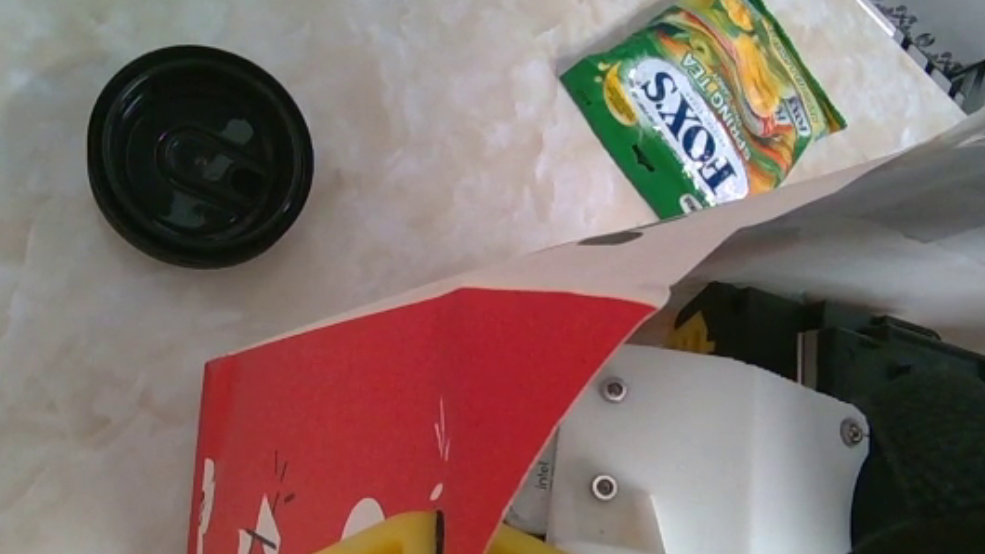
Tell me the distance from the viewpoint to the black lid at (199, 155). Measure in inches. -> 12in.
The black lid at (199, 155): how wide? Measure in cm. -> Looks like 9cm.
